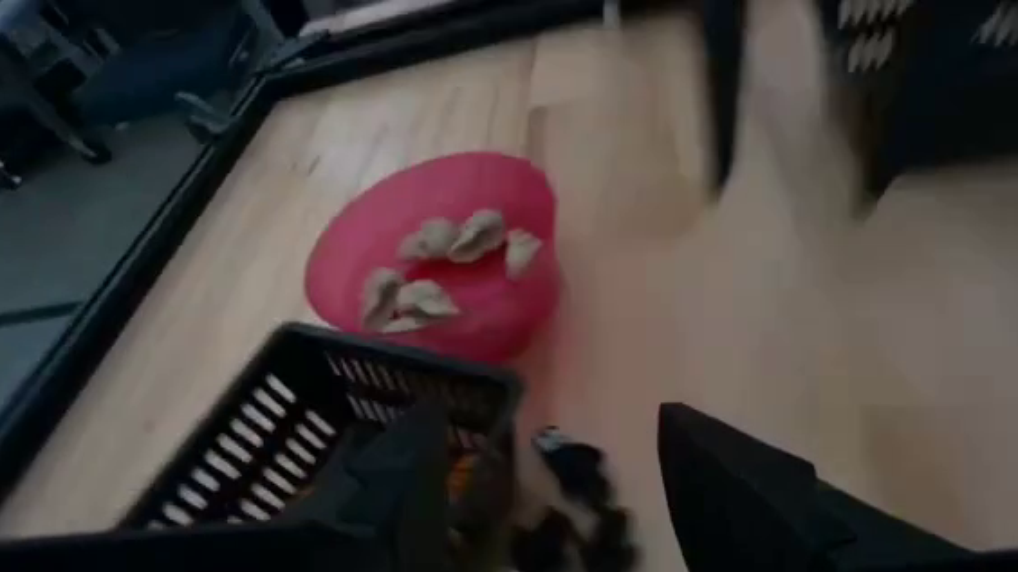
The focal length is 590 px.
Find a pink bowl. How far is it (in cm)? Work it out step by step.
Location: (342, 271)
Endpoints: (330, 221), (558, 272)
Size in the image = √((558 - 330)² + (272 - 221)²) = 234 px
Actual size ≈ 11.2 cm
Depth = focal length × actual size / size in the image = 590 × 11.2 / 234 = 28.2 cm
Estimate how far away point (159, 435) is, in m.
0.28
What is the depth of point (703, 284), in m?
0.25
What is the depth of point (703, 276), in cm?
25.1
